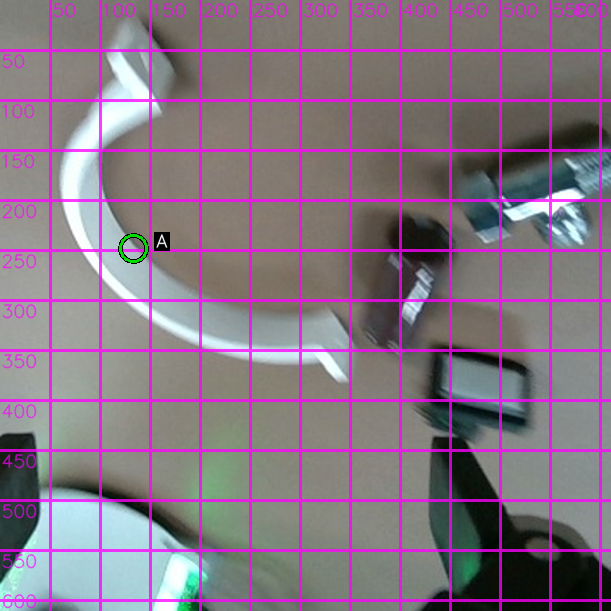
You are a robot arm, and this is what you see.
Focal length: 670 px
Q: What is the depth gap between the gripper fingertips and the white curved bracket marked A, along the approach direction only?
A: 7.2 in
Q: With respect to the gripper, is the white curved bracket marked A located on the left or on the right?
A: left
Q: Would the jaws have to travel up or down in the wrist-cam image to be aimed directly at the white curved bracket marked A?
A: up
